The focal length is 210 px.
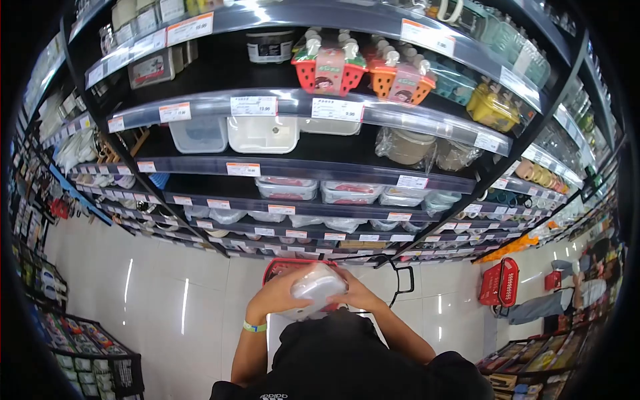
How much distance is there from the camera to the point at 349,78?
317mm

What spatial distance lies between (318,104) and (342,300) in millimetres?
430

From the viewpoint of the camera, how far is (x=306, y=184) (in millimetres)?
622

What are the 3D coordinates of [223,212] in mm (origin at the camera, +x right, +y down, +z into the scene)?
(-442, 80, 846)

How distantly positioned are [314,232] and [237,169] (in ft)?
1.698

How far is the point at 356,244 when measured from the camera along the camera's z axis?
108.3 cm

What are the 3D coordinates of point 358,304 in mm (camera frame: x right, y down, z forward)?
(87, 263, 435)

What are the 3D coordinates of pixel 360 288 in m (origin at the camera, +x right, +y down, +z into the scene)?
(0.095, 0.233, 0.464)

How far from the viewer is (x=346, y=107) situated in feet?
1.143

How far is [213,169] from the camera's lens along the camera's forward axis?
51.4cm

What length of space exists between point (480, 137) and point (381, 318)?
1.649 feet

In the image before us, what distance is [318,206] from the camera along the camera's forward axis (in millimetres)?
719

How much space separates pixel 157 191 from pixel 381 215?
94.2 centimetres

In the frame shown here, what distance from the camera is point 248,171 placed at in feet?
1.697

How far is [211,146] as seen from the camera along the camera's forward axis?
19.52 inches

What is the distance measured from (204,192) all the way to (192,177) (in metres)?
0.093

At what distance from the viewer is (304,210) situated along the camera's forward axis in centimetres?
72.0
